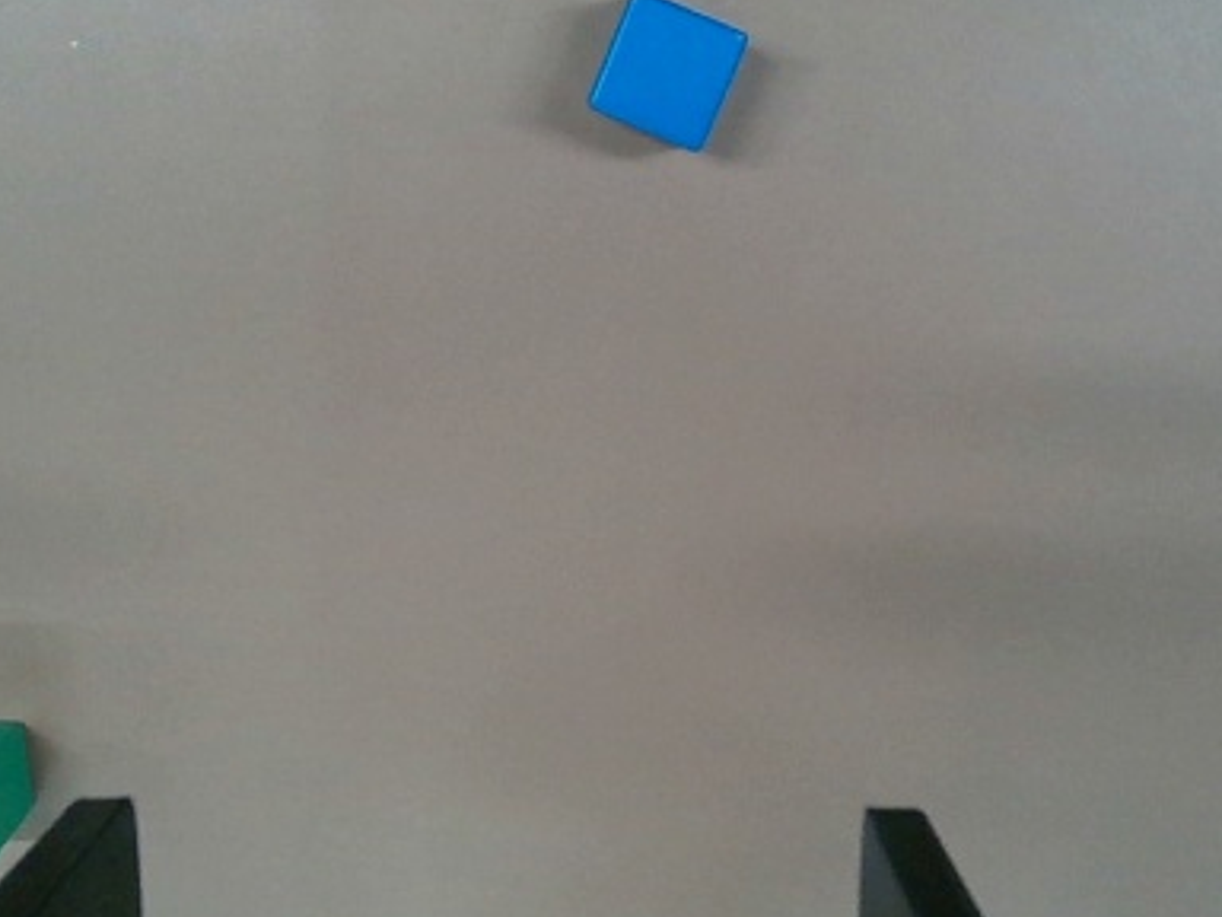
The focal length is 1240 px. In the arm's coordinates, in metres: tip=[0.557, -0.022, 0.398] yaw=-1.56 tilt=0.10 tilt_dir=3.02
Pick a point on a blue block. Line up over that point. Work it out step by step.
Blue block: pixel (666, 74)
Where the gripper would land: (572, 332)
Offset right in the image ≈ 0.039 m
Offset up in the image ≈ 0.112 m
Image right, in the arm's axes = (cos(yaw), sin(yaw)) = (cos(-1.56), sin(-1.56)) = (0.011, -1.000)
Image up, in the arm's axes = (-sin(yaw), cos(yaw)) = (1.000, 0.011)
Move = offset right × image right + offset up × image up = 0.039 × (0.011, -1.000) + 0.112 × (1.000, 0.011) = (0.112, -0.038) m
Target = tip + move = (0.557, -0.022) + (0.112, -0.038) = (0.669, -0.060) m
Length of the move = √(0.112² + (-0.038)²) = 0.118 m
Lined up before moving (within 0.02 m)? 0.118 ≥ 0.02, so no
